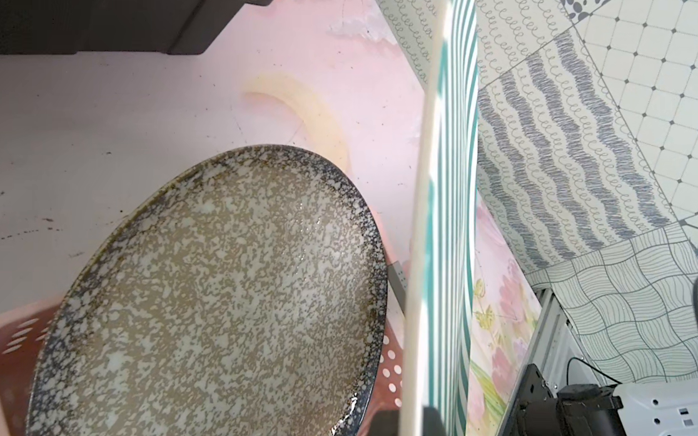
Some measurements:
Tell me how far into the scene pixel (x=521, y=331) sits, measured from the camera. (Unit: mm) Pixel (x=521, y=331) is at a depth of 668 mm.
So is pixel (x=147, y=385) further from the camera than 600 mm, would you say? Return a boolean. False
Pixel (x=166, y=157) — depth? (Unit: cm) The camera is separated from pixel (x=166, y=157) by 38.5 cm.
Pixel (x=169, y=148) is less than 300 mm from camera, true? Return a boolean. False
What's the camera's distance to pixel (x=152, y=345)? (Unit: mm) The estimated depth of pixel (x=152, y=345) from the camera is 260 mm.
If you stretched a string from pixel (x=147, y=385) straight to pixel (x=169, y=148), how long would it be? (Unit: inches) The actual distance between pixel (x=147, y=385) and pixel (x=169, y=148) is close to 7.8 in.
